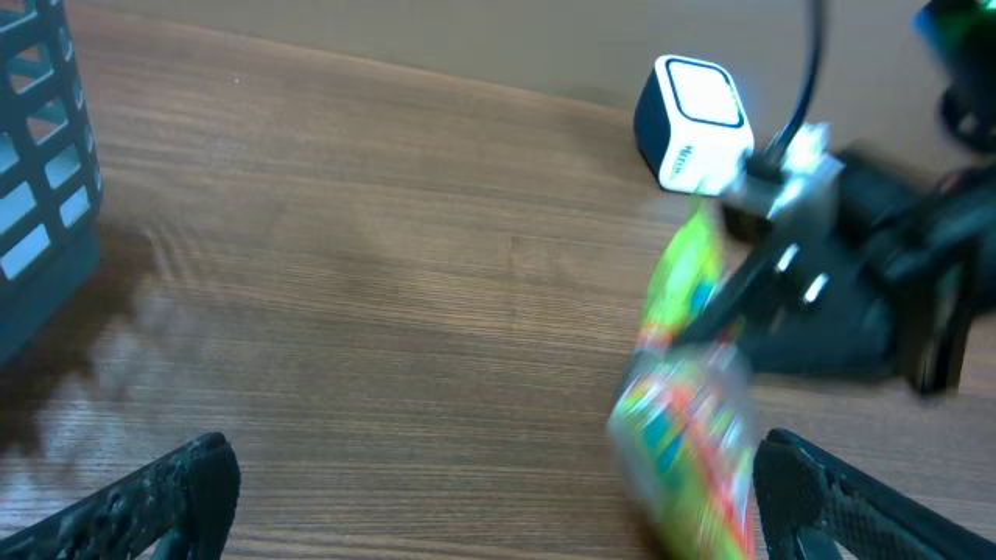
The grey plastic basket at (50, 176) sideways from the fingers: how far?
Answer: 19.4 centimeters to the left
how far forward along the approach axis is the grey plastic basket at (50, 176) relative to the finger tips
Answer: 14.3 centimeters
